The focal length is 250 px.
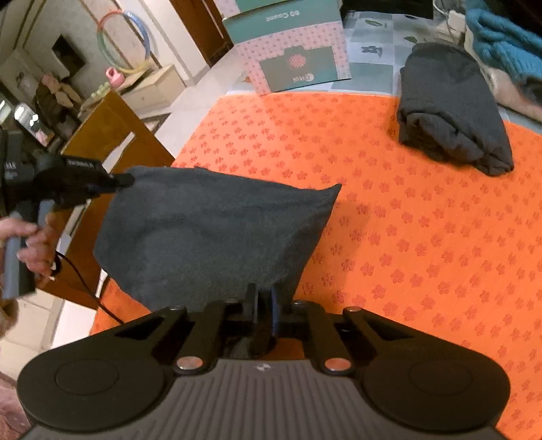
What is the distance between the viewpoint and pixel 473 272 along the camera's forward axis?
165 mm

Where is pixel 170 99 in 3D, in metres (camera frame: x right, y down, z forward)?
(-1.047, -1.414, 2.394)

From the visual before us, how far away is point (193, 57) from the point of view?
93.62 inches

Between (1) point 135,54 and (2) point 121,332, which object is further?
(1) point 135,54

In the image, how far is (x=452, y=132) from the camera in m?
0.187

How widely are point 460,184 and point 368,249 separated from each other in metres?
0.132

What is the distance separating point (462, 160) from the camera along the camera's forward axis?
19.5 cm

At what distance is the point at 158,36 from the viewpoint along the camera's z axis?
1.974 metres

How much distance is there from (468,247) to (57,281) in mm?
621

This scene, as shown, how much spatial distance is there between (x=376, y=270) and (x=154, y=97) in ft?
9.631

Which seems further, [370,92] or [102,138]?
[102,138]

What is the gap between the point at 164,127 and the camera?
2185 millimetres

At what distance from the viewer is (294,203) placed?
0.224 m

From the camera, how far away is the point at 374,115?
284mm

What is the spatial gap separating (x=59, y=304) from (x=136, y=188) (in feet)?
7.122

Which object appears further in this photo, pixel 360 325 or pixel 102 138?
pixel 102 138

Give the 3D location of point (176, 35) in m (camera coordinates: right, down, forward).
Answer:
(-0.990, -2.147, 2.086)
